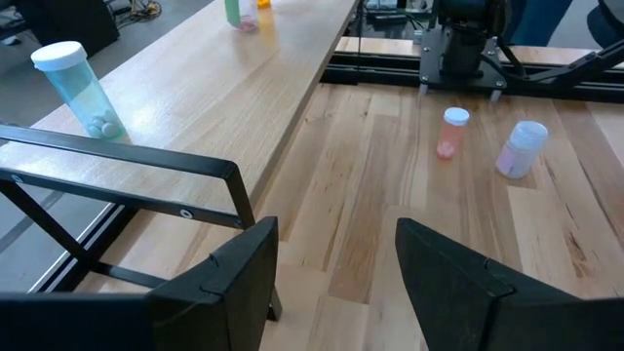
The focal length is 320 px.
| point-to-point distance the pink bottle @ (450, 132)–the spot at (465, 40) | 18.2 centimetres. |
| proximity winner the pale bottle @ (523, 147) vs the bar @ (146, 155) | The bar. |
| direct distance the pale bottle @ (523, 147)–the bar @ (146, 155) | 35.6 centimetres. |
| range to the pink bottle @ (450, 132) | 36.8 centimetres. |
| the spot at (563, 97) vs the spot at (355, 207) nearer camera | The spot at (355, 207). |
